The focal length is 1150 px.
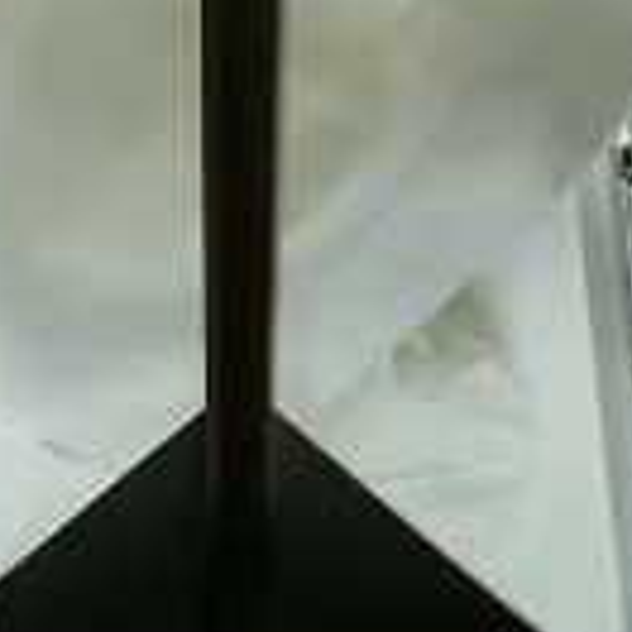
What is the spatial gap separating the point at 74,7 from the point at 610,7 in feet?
0.467

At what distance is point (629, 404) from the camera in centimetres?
32.7

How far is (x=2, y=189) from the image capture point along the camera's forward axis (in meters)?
0.253

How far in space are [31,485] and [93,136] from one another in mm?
80

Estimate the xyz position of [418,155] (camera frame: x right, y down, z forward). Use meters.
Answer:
(0.025, -0.040, 0.287)

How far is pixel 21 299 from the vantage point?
0.821 ft

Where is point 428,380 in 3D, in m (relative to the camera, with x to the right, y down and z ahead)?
(0.027, 0.015, 0.280)

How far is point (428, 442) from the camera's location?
273mm

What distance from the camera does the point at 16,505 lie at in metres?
0.247

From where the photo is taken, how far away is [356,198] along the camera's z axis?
0.280m

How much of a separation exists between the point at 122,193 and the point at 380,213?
0.211ft

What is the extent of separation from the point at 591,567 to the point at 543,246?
0.087 m

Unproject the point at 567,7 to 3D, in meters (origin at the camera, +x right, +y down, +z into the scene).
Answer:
(0.065, -0.080, 0.303)

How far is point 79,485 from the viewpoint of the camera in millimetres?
249

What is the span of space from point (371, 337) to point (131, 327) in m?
0.060

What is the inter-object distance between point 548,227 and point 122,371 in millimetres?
136

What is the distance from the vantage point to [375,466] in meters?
0.268

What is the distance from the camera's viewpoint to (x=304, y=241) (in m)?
0.275
